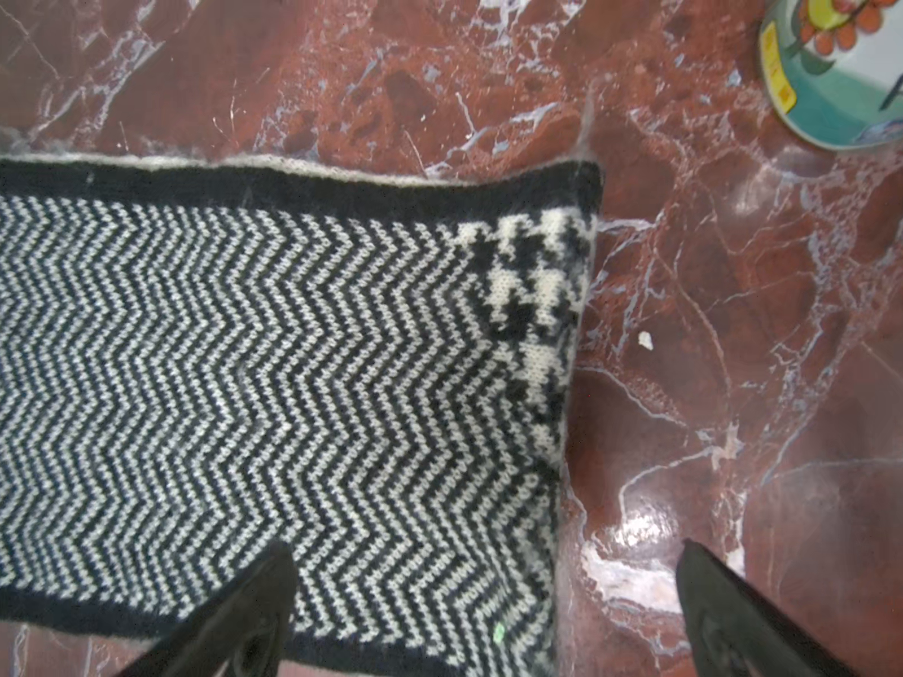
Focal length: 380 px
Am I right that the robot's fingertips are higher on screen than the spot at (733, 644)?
yes

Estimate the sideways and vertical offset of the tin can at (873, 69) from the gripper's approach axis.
12.2 cm to the right, 10.6 cm up

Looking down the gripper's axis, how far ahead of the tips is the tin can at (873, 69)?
8.1 cm

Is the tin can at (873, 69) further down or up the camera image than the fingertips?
up

